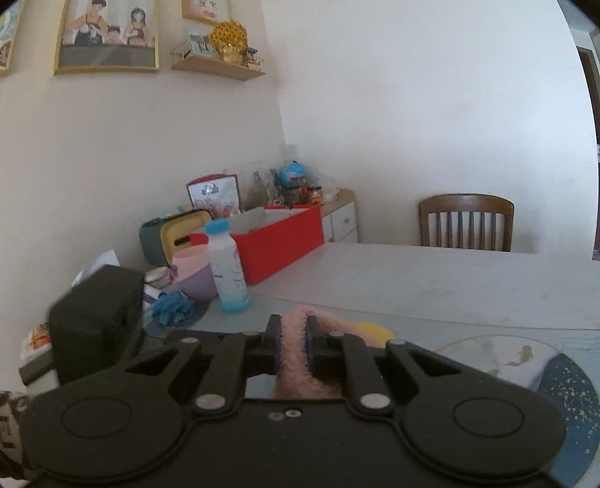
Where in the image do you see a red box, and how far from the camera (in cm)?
(276, 239), 59.6 cm

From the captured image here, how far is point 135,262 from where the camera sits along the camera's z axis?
0.765 m

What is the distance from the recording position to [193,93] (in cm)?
87.3

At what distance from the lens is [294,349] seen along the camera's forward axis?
10.3 centimetres

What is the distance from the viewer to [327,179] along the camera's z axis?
133.3cm

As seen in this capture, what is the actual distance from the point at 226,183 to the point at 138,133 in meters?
0.348

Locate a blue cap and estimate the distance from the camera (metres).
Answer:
[217,227], 0.426 metres

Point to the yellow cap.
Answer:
(377, 332)

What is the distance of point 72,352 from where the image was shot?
0.092m

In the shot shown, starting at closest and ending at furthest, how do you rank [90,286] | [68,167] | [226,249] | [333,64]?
[90,286] → [226,249] → [68,167] → [333,64]

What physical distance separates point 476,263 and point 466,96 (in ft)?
2.856

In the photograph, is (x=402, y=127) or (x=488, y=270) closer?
(x=488, y=270)

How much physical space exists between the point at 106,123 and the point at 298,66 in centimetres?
98.0

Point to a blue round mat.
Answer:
(570, 389)

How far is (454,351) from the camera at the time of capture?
28.0 centimetres

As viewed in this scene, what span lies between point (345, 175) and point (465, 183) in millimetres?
565

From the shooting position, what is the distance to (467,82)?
2.745ft

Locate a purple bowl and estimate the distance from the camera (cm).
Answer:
[195,281], 48.2 cm

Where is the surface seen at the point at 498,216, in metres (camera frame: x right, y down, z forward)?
(0.874, -0.168, 0.948)

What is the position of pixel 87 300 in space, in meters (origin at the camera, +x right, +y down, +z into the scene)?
(-0.105, 0.023, 0.112)

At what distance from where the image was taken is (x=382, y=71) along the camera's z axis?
3.295 feet

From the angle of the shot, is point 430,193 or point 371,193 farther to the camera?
point 371,193
